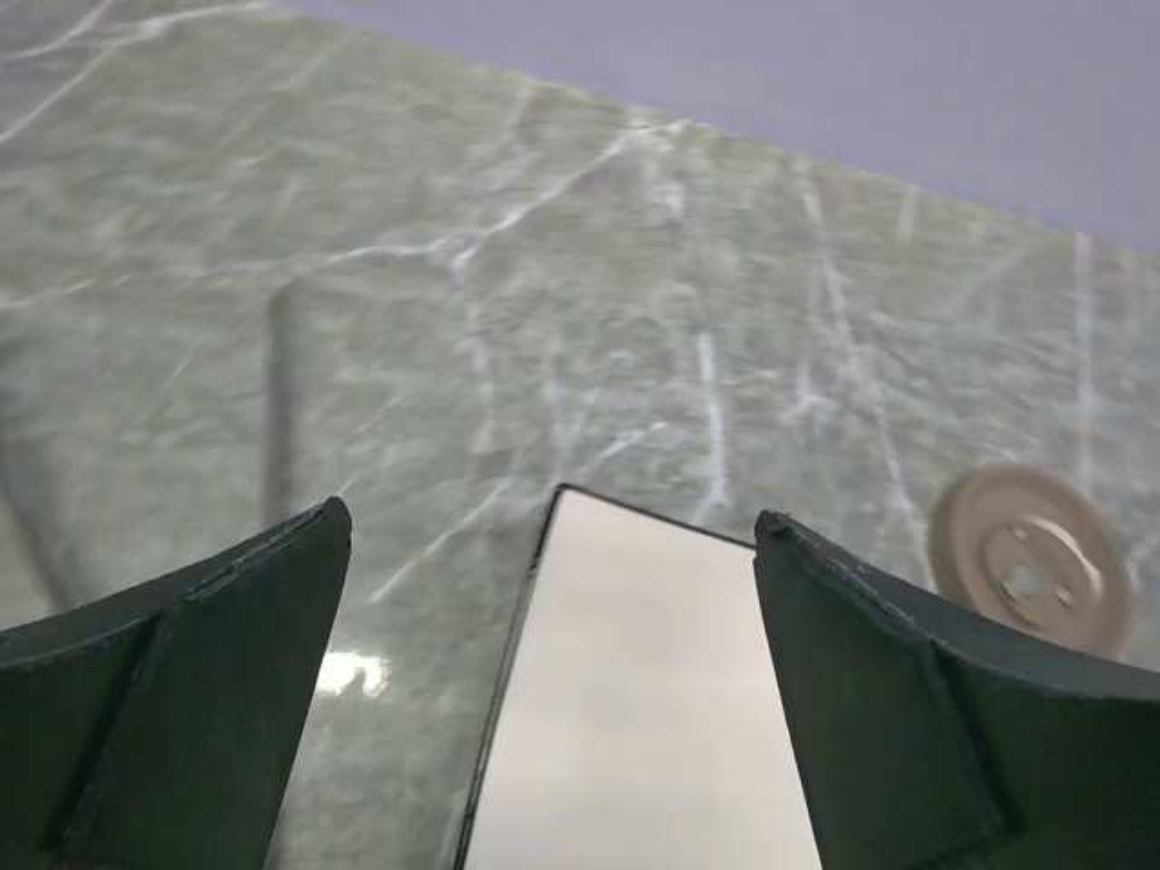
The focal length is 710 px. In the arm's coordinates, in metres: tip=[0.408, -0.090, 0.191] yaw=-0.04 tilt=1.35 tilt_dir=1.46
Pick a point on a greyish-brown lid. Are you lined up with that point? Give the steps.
Greyish-brown lid: pixel (1024, 553)
Spot straight below the gripper: (450, 657)
Error right in the image ≈ 0.301 m
Error up in the image ≈ 0.066 m
Image right, in the arm's axes = (cos(yaw), sin(yaw)) = (cos(-0.04), sin(-0.04)) = (0.999, -0.040)
Image up, in the arm's axes = (-sin(yaw), cos(yaw)) = (0.040, 0.999)
Move = error right × image right + error up × image up = 0.301 × (0.999, -0.040) + 0.066 × (0.040, 0.999) = (0.303, 0.054) m
Target = tip + move = (0.408, -0.090) + (0.303, 0.054) = (0.711, -0.036) m
Distance to move = √(0.303² + 0.054²) = 0.308 m
Lined up (within 0.02 m)? 0.308 ≥ 0.02, so no
